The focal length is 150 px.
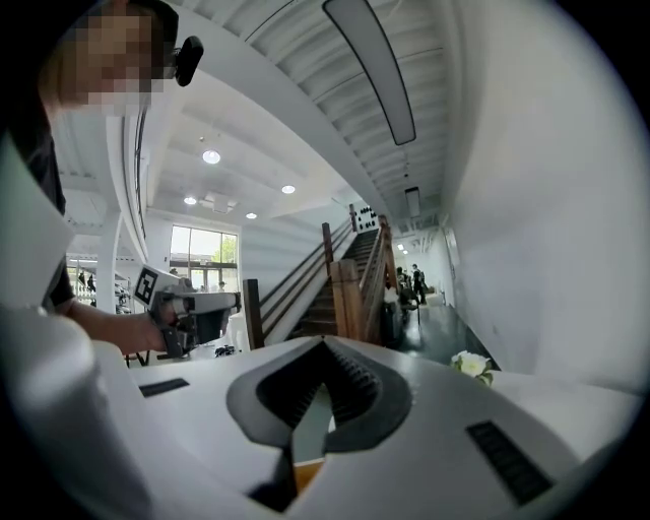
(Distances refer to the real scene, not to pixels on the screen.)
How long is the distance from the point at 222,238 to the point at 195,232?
1098mm

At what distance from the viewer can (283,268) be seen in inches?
97.24

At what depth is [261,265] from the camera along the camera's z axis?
2136 millimetres

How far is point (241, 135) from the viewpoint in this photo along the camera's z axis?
7.953 ft

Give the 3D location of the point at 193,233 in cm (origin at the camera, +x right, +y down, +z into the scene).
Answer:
(-504.2, -104.3, 461.8)

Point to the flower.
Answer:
[469, 364]

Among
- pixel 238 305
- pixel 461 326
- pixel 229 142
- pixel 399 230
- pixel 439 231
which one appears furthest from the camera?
pixel 399 230

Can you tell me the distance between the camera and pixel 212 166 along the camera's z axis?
295.0 centimetres

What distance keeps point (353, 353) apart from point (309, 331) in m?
2.343

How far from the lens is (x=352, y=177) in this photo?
5.845 feet

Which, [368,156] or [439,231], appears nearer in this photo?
[368,156]

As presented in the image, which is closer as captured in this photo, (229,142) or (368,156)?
(368,156)

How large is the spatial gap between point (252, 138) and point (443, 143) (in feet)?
11.469

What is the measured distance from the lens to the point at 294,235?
2.883 metres

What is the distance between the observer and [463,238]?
1.833m

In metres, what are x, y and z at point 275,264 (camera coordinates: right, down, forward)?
(-0.822, 0.060, 2.349)

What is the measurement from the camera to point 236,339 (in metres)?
2.006

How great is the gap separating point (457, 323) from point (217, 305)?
11.743ft
